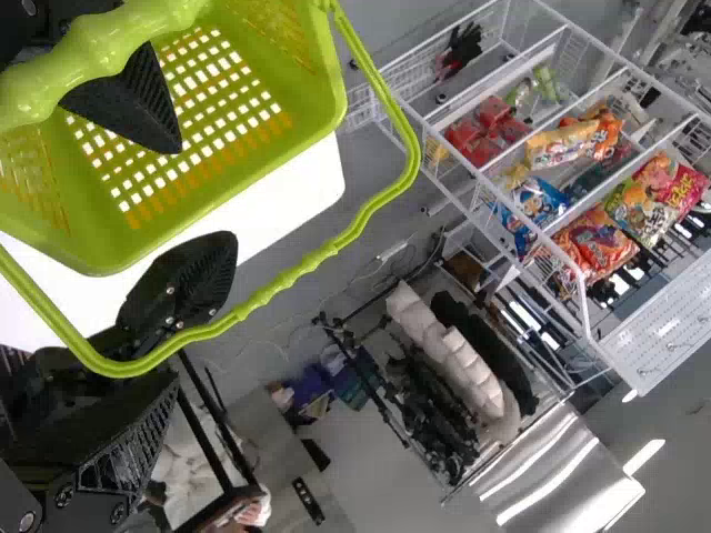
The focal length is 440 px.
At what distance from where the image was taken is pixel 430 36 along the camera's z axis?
176.5 centimetres

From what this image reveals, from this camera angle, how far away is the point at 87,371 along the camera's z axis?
278 mm

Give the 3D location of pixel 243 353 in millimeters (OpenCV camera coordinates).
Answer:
(-774, 639, 3048)

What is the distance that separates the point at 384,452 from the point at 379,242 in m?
2.57

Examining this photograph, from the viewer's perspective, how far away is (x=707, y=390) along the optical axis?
4965 mm

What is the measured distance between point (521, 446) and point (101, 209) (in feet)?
11.77

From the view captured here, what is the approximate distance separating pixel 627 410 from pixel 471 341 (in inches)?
182.66

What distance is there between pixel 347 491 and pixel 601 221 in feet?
13.23

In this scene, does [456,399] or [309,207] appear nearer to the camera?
[309,207]

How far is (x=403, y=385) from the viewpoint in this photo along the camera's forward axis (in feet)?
9.97

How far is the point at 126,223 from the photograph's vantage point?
0.37m

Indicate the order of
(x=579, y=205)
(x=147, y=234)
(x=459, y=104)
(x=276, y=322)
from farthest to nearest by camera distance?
1. (x=276, y=322)
2. (x=459, y=104)
3. (x=579, y=205)
4. (x=147, y=234)

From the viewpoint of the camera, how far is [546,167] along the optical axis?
1523mm

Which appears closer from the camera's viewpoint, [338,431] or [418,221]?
[418,221]

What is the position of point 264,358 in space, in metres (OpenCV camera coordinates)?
(-0.684, 0.732, 3.331)

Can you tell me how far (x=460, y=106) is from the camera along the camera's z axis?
1549 millimetres

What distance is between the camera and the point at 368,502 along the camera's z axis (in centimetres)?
440.6

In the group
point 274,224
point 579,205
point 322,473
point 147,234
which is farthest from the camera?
point 322,473

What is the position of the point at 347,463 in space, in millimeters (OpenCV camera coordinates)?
(-78, 2116, 4563)

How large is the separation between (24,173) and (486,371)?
3.04 metres

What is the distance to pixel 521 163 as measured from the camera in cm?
151.6

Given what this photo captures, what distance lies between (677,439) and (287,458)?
394.0 cm

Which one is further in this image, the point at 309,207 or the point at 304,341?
the point at 304,341
